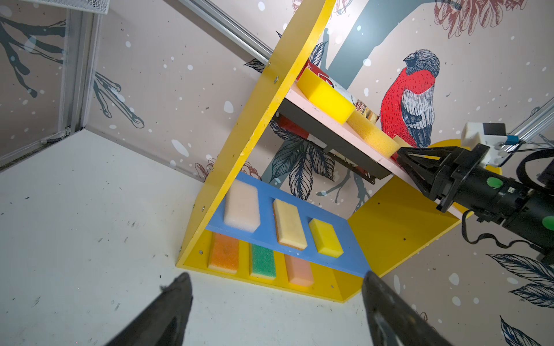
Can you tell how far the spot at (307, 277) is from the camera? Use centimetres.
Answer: Somewhere near 55.0 centimetres.
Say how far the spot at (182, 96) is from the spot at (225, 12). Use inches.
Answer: Roughly 9.2 inches in a straight line.
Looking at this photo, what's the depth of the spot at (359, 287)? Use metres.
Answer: It's roughly 0.580 metres from the lens.
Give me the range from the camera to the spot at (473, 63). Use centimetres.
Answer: I'd say 56.3 centimetres.
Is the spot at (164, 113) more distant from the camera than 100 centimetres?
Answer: No
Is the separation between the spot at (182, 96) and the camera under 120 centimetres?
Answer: Yes
